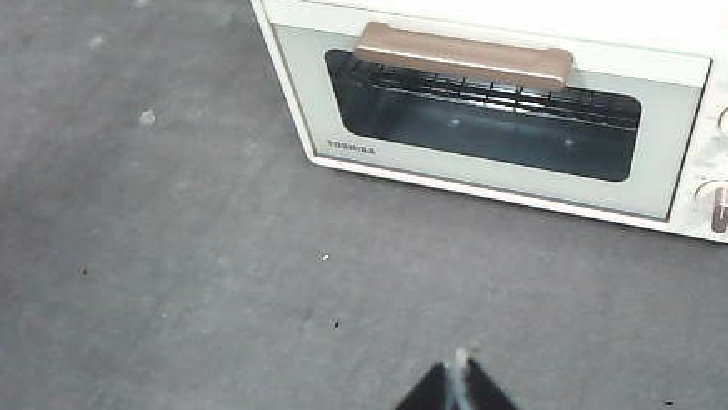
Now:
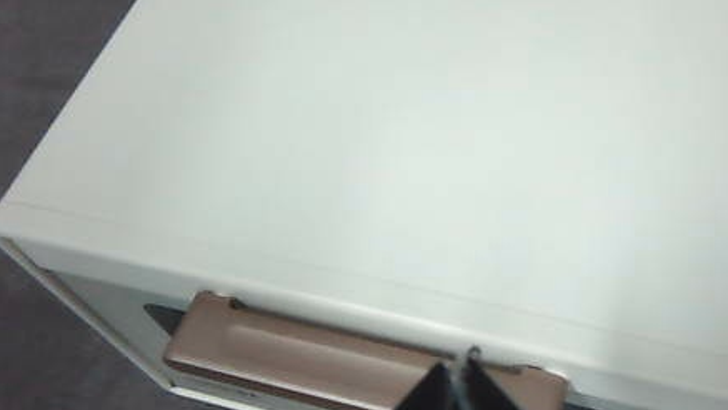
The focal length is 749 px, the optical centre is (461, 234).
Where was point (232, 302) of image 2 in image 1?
[389, 26]
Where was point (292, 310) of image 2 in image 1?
[423, 25]
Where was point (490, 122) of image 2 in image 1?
out of view
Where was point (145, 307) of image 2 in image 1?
[326, 54]
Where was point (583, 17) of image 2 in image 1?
out of view
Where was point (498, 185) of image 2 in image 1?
out of view
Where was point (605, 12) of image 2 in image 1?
out of view
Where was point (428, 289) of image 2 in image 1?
[498, 7]
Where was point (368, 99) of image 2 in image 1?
out of view
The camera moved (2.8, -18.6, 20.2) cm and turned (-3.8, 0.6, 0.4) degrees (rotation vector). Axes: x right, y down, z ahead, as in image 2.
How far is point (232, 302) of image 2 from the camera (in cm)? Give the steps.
In image 1: (389, 26)
Lens distortion: small
Without the rotation = (389, 26) rotated by (3.8, -0.6, -0.4) degrees = (378, -28)
Shift in y = -28 - 302 = -330 px
Pixels from centre = -28 - 234 = -262 px
Depth = (focal length × move down - pixels from centre × move ahead) / shift = (749 × (-18.6) - (-262) × 20.2) / (-330) = (-13931.4 - (-5292.4)) / (-330) = -8639 / (-330) = 26.2 cm
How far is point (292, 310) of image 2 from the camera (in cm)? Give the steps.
In image 1: (423, 25)
Lens distortion: small
Without the rotation = (423, 25) rotated by (3.8, -0.6, -0.4) degrees = (413, -29)
Shift in y = -29 - 310 = -339 px
Pixels from centre = -29 - 234 = -263 px
Depth = (focal length × move down - pixels from centre × move ahead) / shift = (749 × (-18.6) - (-263) × 20.2) / (-339) = (-13931.4 - (-5312.6)) / (-339) = -8618.8 / (-339) = 25.4 cm
